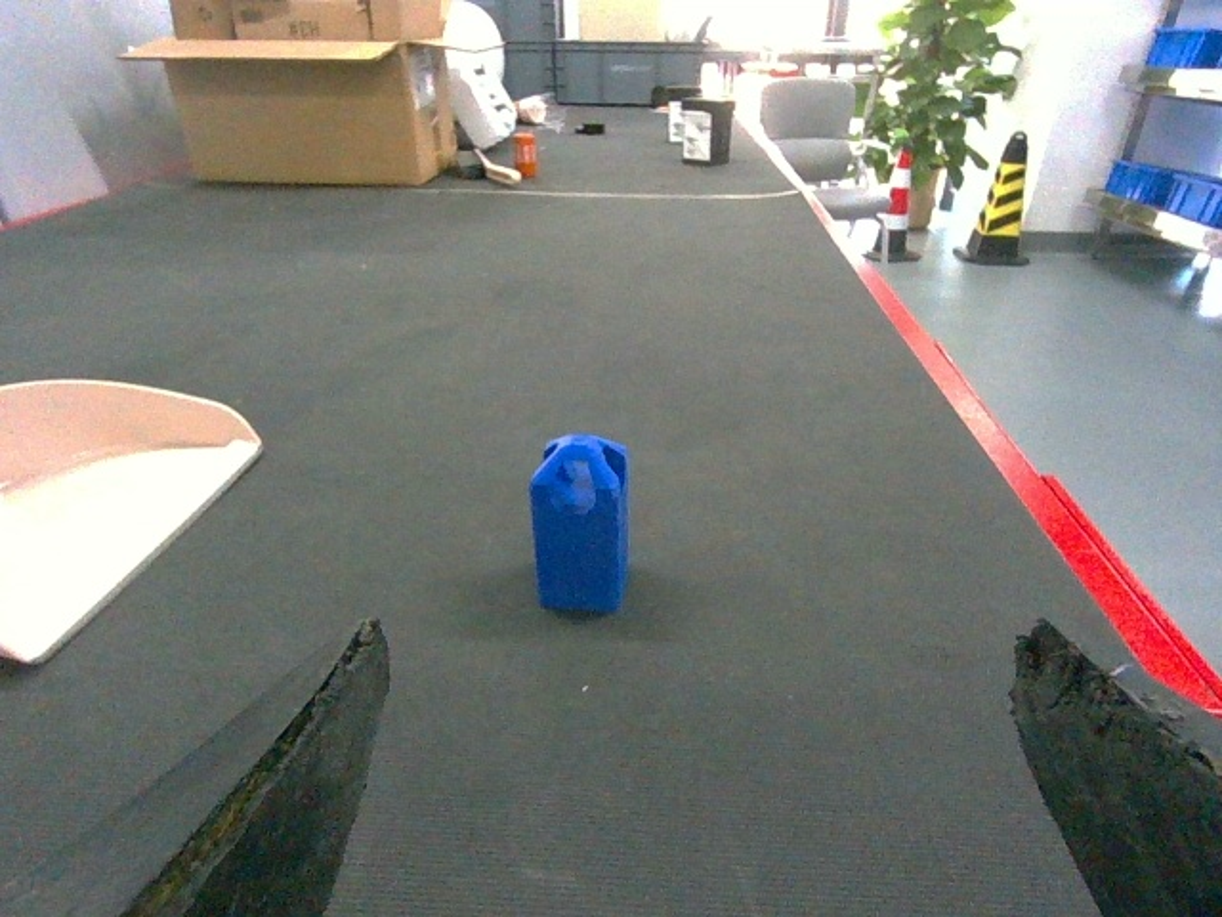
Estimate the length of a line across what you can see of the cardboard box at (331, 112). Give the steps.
Physical size ~ 51.1 cm
Edge pixels: (177, 110), (450, 114)
Size in the image = sqrt((450 - 177)**2 + (114 - 110)**2) = 273 px
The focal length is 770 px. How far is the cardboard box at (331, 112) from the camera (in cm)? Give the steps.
Depth = focal length * physical size / size in the image = 770 * 51.1 / 273 = 144.1 cm
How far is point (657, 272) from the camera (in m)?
1.00
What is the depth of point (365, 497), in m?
0.53
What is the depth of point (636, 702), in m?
0.37
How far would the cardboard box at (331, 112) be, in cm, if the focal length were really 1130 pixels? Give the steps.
Depth = focal length * physical size / size in the image = 1130 * 51.1 / 273 = 211.5 cm
